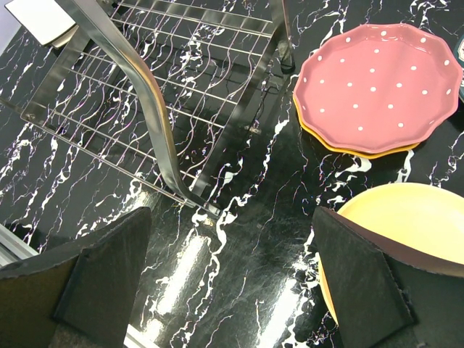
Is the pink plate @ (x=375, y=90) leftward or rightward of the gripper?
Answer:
Right, that's it.
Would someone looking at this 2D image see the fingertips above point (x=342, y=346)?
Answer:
Yes.
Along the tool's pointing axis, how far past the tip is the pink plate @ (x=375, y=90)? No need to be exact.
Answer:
Something like 25 cm.
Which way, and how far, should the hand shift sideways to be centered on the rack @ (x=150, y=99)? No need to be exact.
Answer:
Just about 6 cm left.
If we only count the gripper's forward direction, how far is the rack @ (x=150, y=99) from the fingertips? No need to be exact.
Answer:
10 cm more.
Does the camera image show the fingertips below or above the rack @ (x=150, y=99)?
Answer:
In the camera image, the fingertips are below the rack @ (x=150, y=99).
